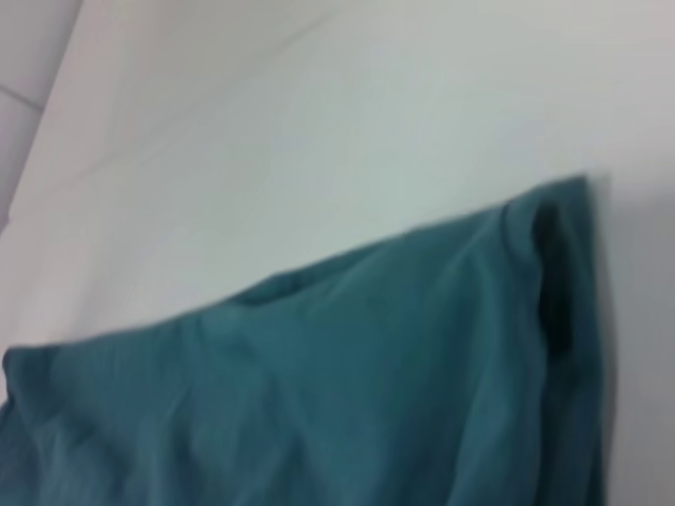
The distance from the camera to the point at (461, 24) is 34.0 centimetres.
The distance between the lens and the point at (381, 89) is 36.9 centimetres.
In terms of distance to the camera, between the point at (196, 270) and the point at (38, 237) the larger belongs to the point at (38, 237).
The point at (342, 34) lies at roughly 42.2 centimetres from the camera.
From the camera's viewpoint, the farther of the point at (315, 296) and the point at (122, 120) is the point at (122, 120).
